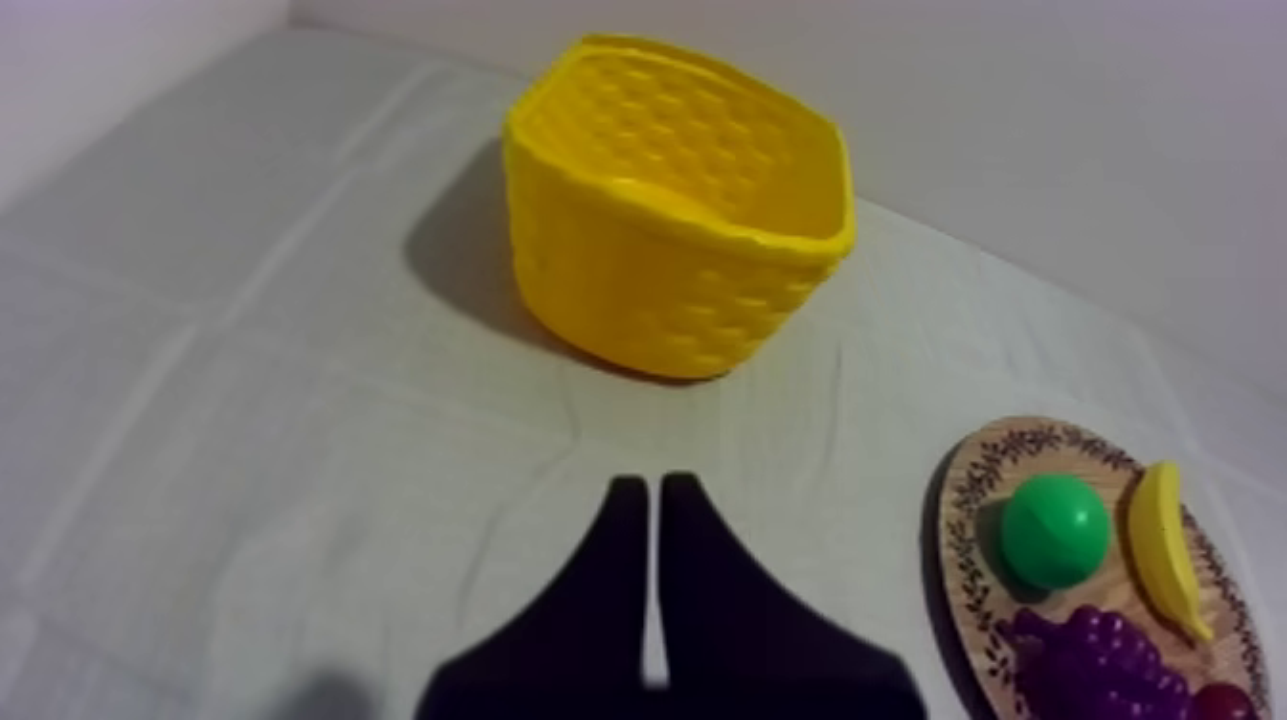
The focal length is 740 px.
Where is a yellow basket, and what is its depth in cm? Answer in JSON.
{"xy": [677, 171], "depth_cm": 55.3}
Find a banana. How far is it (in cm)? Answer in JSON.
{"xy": [1155, 525], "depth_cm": 41.3}
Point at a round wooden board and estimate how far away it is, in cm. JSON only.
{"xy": [1025, 447], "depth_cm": 47.0}
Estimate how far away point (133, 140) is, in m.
0.465
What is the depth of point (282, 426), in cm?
32.2
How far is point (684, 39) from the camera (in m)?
0.622
